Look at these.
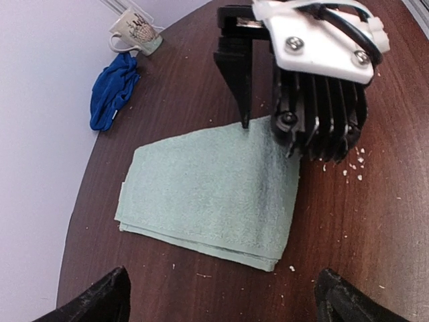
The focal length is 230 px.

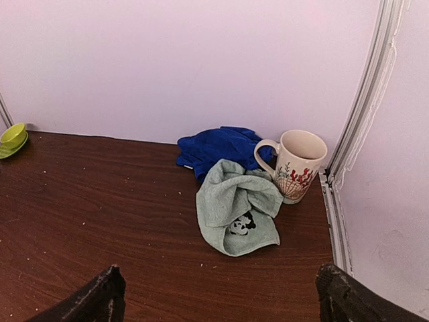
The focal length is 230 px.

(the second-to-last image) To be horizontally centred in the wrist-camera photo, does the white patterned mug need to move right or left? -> right
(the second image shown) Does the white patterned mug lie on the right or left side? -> right
